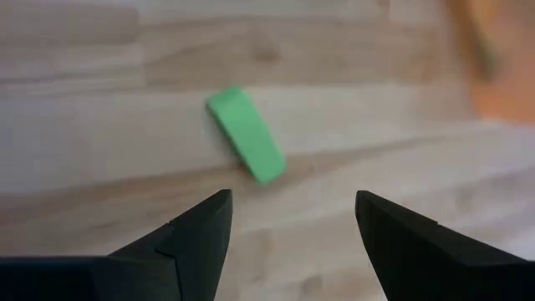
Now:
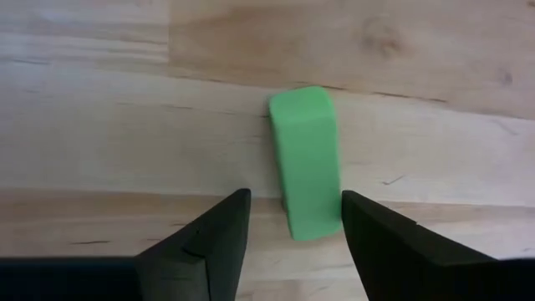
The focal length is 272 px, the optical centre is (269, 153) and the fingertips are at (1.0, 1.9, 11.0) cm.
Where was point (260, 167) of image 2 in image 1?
[214, 144]
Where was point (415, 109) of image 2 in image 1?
[298, 90]
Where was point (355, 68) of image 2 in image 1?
[254, 72]
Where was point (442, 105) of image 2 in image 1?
[313, 86]
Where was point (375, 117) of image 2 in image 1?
[275, 99]
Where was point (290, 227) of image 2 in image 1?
[253, 174]
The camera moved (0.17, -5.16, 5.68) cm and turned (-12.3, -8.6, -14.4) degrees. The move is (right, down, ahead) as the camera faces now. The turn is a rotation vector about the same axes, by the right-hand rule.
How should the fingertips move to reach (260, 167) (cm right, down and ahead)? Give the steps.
In image 1: (214, 144)
Lens distortion: small
Without the rotation = (214, 144) rotated by (12.3, 8.6, 14.4) degrees = (266, 77)
Disparity in y = 77 - 167 = -90 px
Pixels from centre = 77 - 153 = -76 px
Depth = (focal length * move down - pixels from centre * move ahead) / disparity = (272 * (-5.16) - (-76) * 5.68) / (-90) = (-1403.52 - (-431.68)) / (-90) = -971.84 / (-90) = 10.8 cm
Right of the camera = (x - centre x) * depth / focal length = (260 - 269) * 10.8 / 272 = -0.4 cm
Down from the camera = (y - centre y) * depth / focal length = (167 - 153) * 10.8 / 272 = 0.6 cm
From the fingertips = (right, down, depth) - fingertips = (-0.4, 0.6, 10.8) - (1.0, 1.9, 11.0) = (-1.4, -1.3, -0.2) cm
Between the fingers? maybe
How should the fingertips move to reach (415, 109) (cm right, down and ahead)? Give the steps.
In image 1: (298, 90)
Lens distortion: small
Without the rotation = (298, 90) rotated by (12.3, 8.6, 14.4) degrees = (368, 37)
Disparity in y = 37 - 109 = -72 px
Pixels from centre = 37 - 153 = -116 px
Depth = (focal length * move down - pixels from centre * move ahead) / disparity = (272 * (-5.16) - (-116) * 5.68) / (-72) = (-1403.52 - (-658.88)) / (-72) = -744.64 / (-72) = 10.3 cm
Right of the camera = (x - centre x) * depth / focal length = (415 - 269) * 10.3 / 272 = 5.5 cm
Down from the camera = (y - centre y) * depth / focal length = (109 - 153) * 10.3 / 272 = -1.7 cm
From the fingertips = (right, down, depth) - fingertips = (5.5, -1.7, 10.3) - (1.0, 1.9, 11.0) = (4.5, -3.6, -0.7) cm
Between the fingers? no
